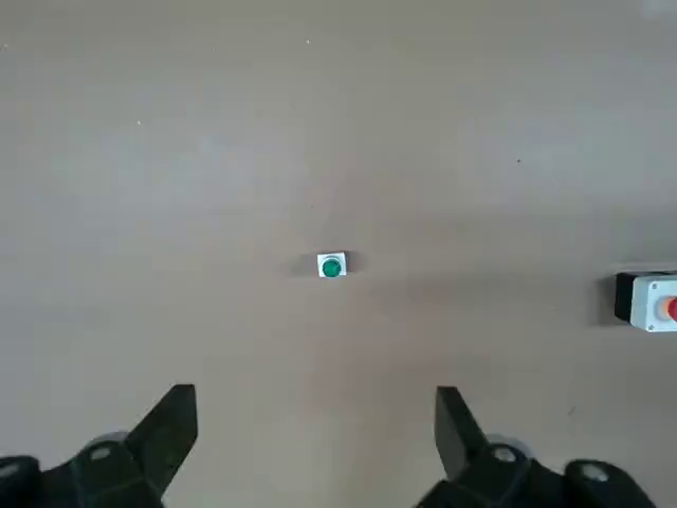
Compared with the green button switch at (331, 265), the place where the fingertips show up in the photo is lower.
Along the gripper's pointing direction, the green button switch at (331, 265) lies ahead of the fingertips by 0.384 metres.
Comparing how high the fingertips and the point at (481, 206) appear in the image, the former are lower.
